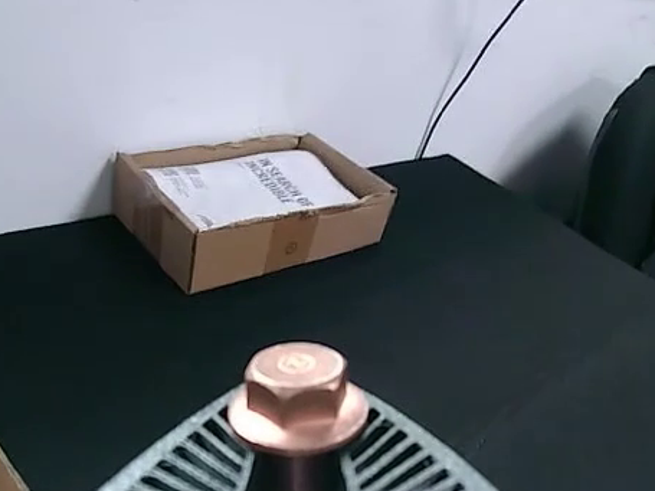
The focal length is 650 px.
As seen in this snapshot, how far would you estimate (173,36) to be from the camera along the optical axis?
498mm

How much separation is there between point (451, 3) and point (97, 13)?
37.5 cm

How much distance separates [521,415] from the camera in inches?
18.74

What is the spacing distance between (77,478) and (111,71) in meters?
0.284

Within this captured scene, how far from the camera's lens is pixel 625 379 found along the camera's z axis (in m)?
0.556

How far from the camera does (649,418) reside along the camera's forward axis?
0.520 metres

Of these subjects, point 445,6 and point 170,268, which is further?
point 445,6

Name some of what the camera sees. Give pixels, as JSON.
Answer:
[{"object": "copper bolt", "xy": [294, 401]}]

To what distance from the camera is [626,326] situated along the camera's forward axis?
0.640 metres

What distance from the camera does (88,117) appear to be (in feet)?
1.598

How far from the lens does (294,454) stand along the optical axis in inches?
4.04

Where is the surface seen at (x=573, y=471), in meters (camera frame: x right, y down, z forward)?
(0.170, 0.156, 0.442)

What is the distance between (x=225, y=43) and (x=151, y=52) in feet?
0.210

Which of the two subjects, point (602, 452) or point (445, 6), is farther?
point (445, 6)

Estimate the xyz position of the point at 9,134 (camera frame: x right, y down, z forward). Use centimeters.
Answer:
(-21.3, -7.4, 45.5)

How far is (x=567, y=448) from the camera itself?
1.511 ft

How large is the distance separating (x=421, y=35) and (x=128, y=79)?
32.1 cm
